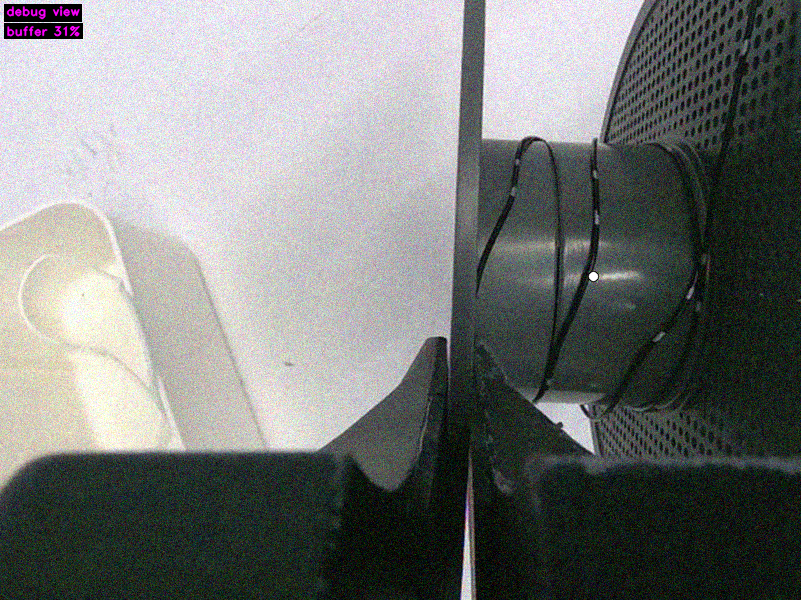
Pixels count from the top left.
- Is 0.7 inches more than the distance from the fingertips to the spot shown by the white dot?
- No
